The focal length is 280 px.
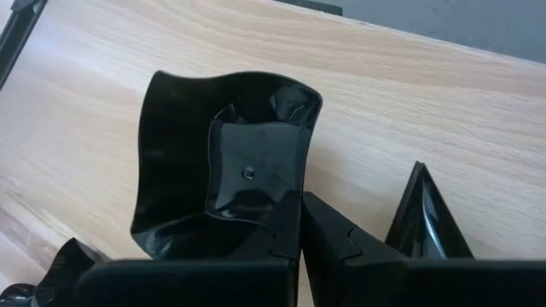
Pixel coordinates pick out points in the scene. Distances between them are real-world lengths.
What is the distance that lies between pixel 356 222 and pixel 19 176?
0.256 m

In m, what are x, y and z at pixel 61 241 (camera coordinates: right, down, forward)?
(-0.293, 0.122, 0.381)

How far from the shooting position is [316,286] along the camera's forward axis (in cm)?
8.1

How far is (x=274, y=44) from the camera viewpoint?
0.556ft

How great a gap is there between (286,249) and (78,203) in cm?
19.4

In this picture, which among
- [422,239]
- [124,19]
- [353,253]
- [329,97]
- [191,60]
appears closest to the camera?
[353,253]

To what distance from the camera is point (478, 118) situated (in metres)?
0.131

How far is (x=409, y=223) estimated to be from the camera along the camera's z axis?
11.1 centimetres

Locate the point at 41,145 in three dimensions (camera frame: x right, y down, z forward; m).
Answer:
(-0.182, -0.006, 0.216)

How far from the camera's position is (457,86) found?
0.136 meters

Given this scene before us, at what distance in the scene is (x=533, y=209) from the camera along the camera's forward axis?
0.119 metres

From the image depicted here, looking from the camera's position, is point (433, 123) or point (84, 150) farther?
point (84, 150)

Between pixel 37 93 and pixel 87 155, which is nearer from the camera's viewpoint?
pixel 87 155

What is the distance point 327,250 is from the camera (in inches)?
2.72

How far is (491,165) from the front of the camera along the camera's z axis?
12.6cm

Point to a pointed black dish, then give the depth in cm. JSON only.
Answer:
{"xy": [424, 217], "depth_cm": 11.0}

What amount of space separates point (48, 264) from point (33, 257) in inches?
1.24
